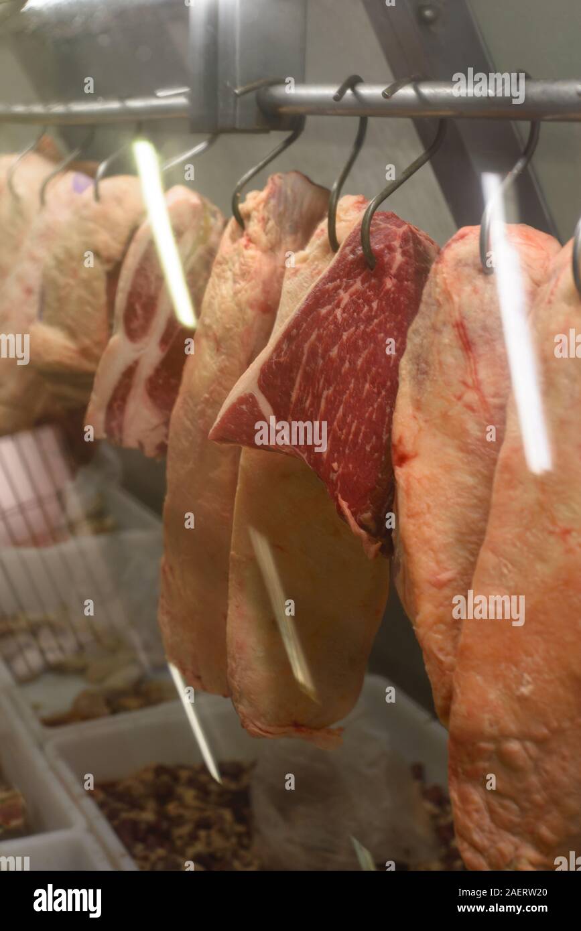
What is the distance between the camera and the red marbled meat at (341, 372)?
41.8 inches.
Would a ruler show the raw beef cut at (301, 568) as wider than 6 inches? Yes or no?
No.
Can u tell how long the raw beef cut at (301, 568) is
15.6 inches.
